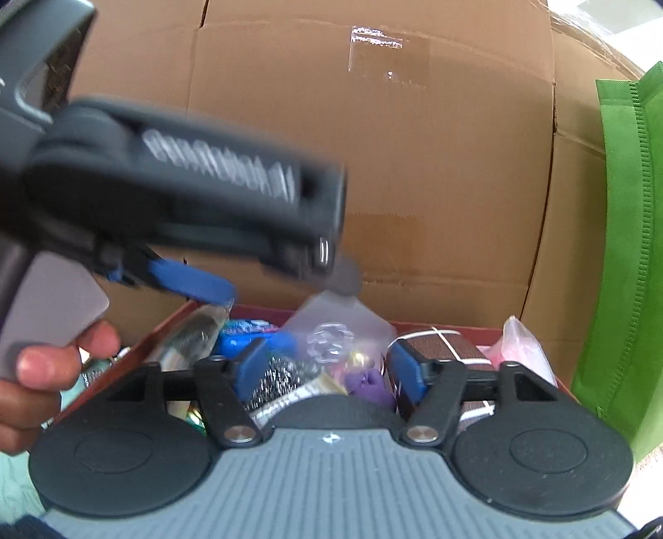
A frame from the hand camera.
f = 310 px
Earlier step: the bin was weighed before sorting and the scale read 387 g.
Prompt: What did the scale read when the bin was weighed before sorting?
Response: 387 g

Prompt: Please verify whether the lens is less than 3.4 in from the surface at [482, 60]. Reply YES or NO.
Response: NO.

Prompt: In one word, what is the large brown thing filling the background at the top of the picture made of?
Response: Cardboard

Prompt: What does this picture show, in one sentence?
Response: A gripper faces a reddish bin of assorted small items, with a large piece of cardboard behind it and a hand holding a dark device at the left.

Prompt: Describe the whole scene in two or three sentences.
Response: A gripper with black and blue parts spans the bottom of the view, in front of a reddish container full of mixed small items. A blurred black device with white lettering reaches in from the left, near some fingers. Brown cardboard stands behind, and a bright green fabric-like item hangs at the right edge.

